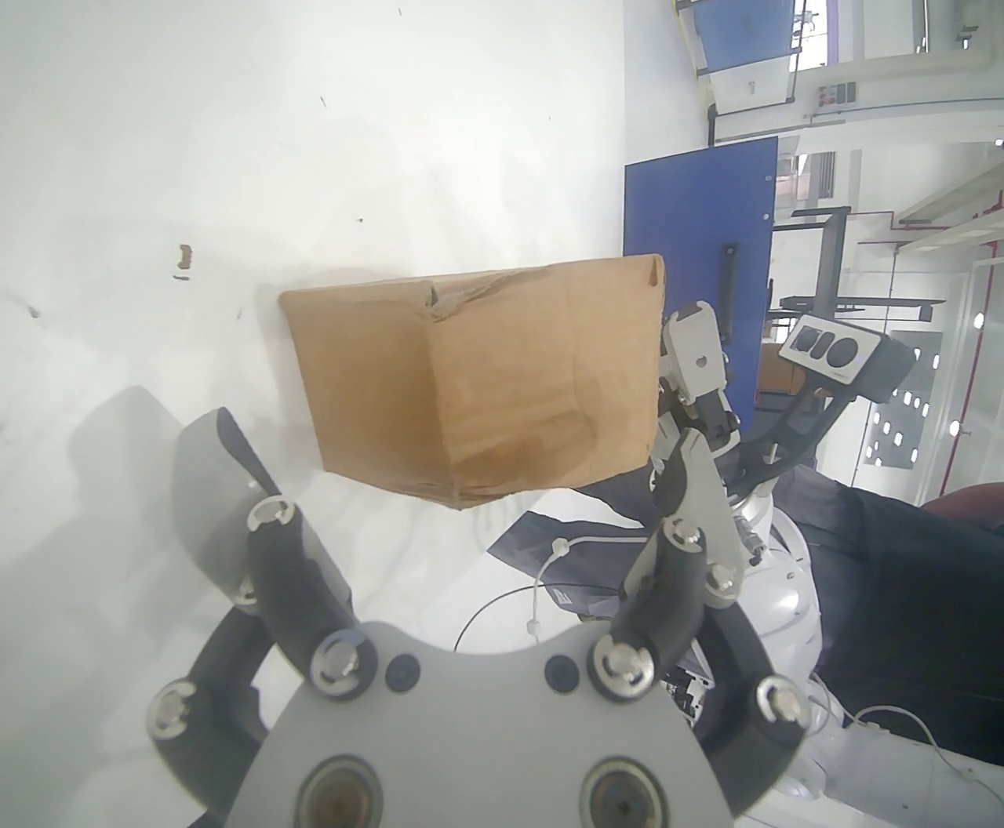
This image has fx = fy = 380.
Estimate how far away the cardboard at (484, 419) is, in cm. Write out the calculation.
Real size: about 7.1 cm
Endpoints: (470, 274), (493, 498)
Apparent size = sqrt((493 - 470)^2 + (498 - 274)^2) = 225 px
Depth = focal length * real size / apparent size = 380 * 7.1 / 225 = 12.0 cm
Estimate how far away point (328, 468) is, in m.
0.169
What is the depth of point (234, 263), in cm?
13.4
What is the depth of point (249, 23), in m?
0.126
